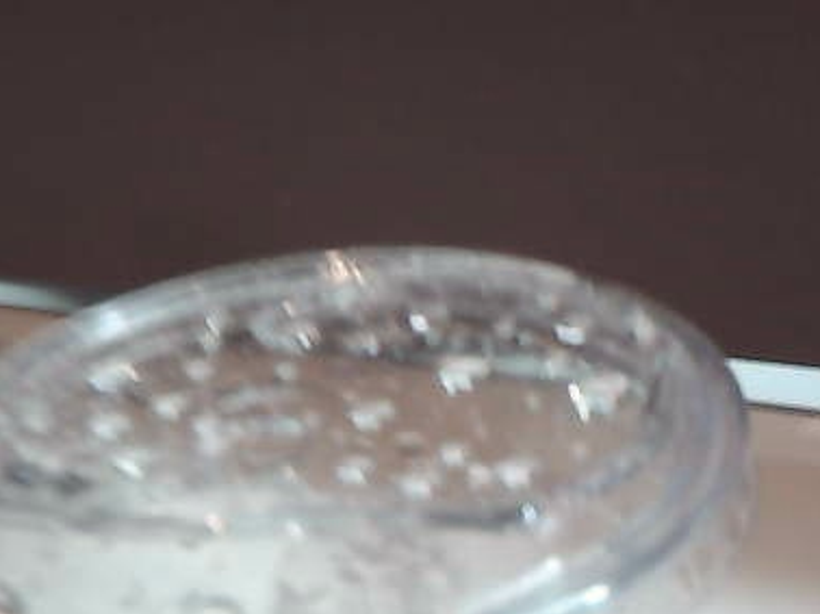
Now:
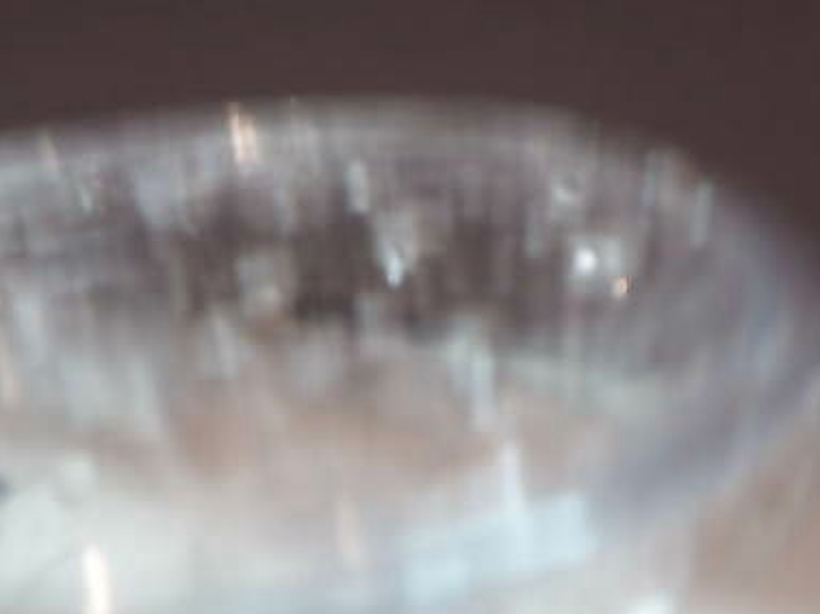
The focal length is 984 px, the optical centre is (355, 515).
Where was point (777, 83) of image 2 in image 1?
[745, 136]
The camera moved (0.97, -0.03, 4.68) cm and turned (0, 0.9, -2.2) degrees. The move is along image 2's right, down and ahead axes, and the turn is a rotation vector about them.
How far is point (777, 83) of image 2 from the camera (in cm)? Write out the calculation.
Same point in image 1: (745, 136)
Lens distortion: small
Without the rotation = (745, 136) rotated by (0, -0.9, 2.2) degrees = (741, 153)
Disparity in y = 153 - 83 = 70 px
Pixels from centre = 153 - 515 = -362 px
Depth = (focal length · move down - pixels from centre · move ahead) / disparity = (984 · (-0.03) - (-362) · 4.68) / 70 = (-29.52 - (-1694.16)) / 70 = 1664.64 / 70 = 23.8 cm
